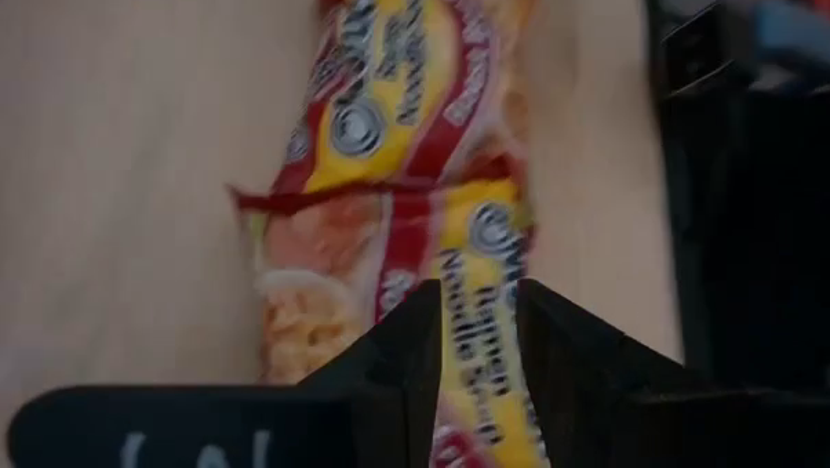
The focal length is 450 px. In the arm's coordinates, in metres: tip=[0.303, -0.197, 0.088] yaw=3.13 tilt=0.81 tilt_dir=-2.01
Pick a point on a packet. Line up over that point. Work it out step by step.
Packet: at (417, 108)
Where the gripper would land: (379, 340)
Offset right in the image: about -0.003 m
Offset up in the image: about 0.085 m
Image right, in the arm's axes = (cos(yaw), sin(yaw)) = (cos(3.13), sin(3.13)) = (-1.000, 0.012)
Image up, in the arm's axes = (-sin(yaw), cos(yaw)) = (-0.012, -1.000)
Move = offset right * image right + offset up * image up = -0.003 * (-1.000, 0.012) + 0.085 * (-0.012, -1.000) = (0.002, -0.085) m
New position = tip + move = (0.303, -0.197) + (0.002, -0.085) = (0.305, -0.282) m
Distance to move = sqrt(0.002^2 + (-0.085)^2) = 0.085 m
Lined up to begin with (within 0.02 m)? 0.085 >= 0.02, so no
